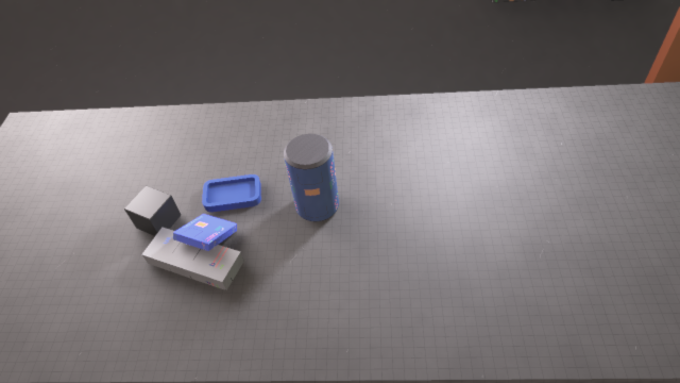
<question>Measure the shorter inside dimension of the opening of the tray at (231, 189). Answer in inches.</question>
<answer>1.6</answer>
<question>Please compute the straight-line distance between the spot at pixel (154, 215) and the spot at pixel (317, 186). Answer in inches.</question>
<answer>9.4</answer>
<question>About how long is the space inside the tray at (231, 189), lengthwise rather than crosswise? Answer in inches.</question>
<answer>3.0</answer>
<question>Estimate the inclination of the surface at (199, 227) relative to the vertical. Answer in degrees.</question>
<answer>61</answer>
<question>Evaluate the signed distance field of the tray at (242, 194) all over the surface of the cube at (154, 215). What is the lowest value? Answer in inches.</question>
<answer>1.4</answer>
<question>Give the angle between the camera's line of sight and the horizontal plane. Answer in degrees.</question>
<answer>50</answer>
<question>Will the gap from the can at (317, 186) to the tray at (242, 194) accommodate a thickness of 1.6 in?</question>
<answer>Yes</answer>
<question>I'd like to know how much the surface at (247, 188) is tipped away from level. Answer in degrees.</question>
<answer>0</answer>
